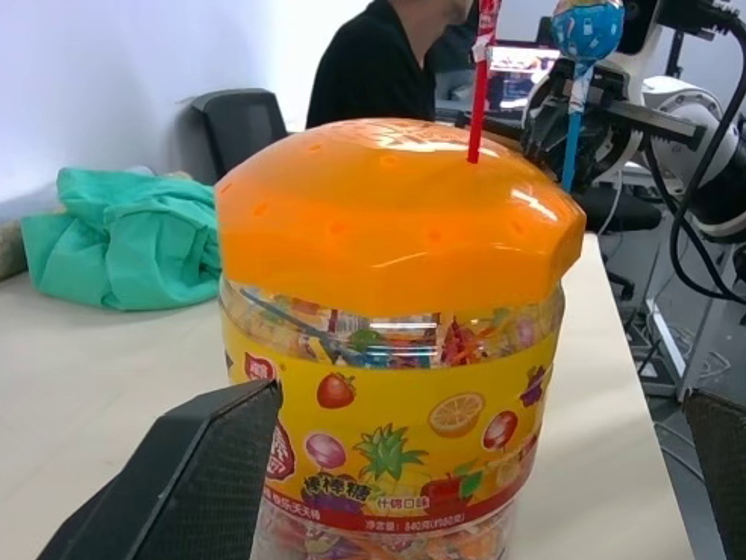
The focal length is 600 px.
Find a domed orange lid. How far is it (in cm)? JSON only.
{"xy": [369, 219], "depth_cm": 15.3}
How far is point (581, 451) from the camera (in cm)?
37.5
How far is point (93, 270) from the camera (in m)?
0.507
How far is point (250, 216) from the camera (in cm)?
16.0
